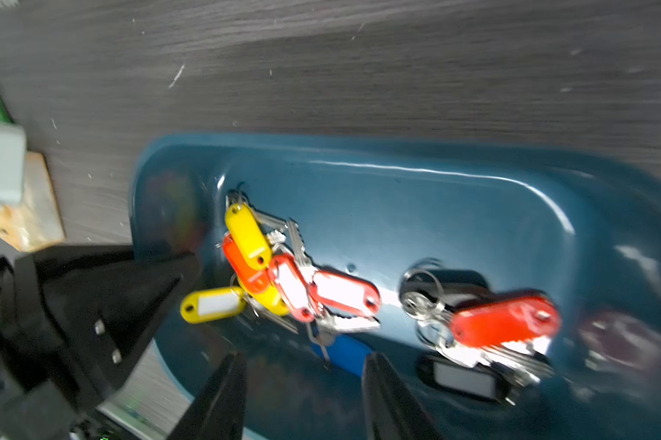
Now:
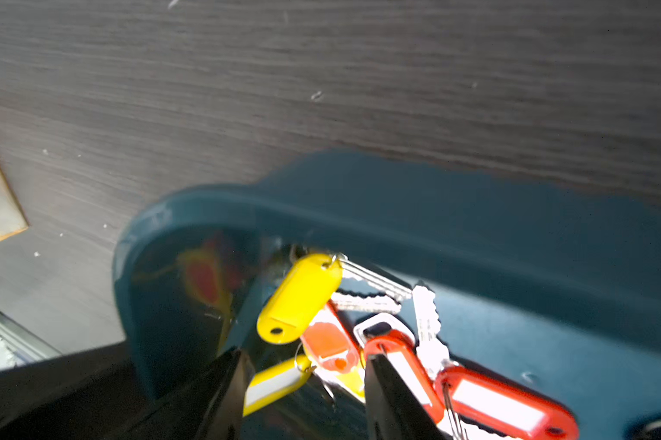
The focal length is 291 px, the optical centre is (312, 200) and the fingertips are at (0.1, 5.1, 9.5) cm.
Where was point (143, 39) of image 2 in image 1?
[155, 103]
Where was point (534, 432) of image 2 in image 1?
[362, 307]
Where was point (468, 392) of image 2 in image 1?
[325, 285]
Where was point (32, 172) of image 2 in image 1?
[76, 192]
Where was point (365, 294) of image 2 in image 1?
[267, 232]
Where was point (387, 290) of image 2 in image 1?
[276, 227]
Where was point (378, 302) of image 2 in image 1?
[273, 236]
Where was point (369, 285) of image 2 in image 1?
[268, 226]
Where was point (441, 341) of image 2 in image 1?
[306, 255]
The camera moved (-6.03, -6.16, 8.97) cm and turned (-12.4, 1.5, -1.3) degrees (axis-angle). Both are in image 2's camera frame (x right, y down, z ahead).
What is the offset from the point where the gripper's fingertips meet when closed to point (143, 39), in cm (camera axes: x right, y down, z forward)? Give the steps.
Match in image 1: (155, 103)
Lens distortion: small, but non-square pixels can throw off triangulation
Estimated depth ~ 12.0 cm
Right of the camera ~ -7.0 cm
Down from the camera ~ -6.2 cm
Offset = (right, down, depth) - fingertips = (-7.0, -6.2, 12.0) - (0.1, 5.1, 9.5) = (-7.1, -11.3, 2.5) cm
Between the fingers? no
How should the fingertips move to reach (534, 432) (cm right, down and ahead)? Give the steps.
Match in image 1: (362, 307)
Lens distortion: small
Corrected for the turn = (362, 307) rotated by (12.4, -1.5, 1.3) degrees = (350, 240)
Disparity in y = 240 - 432 = -192 px
Pixels from centre = 240 - 200 = 40 px
Depth = (focal length * move down - pixels from centre * move ahead) / disparity = (291 * (-6.16) - 40 * 8.97) / (-192) = (-1792.56 - 358.8) / (-192) = -2151.36 / (-192) = 11.2 cm
Right of the camera ~ 8.6 cm
Down from the camera ~ 8.4 cm
Offset = (right, down, depth) - fingertips = (8.6, 8.4, 11.2) - (0.1, 5.1, 9.5) = (8.5, 3.3, 1.7) cm
Between the fingers? no
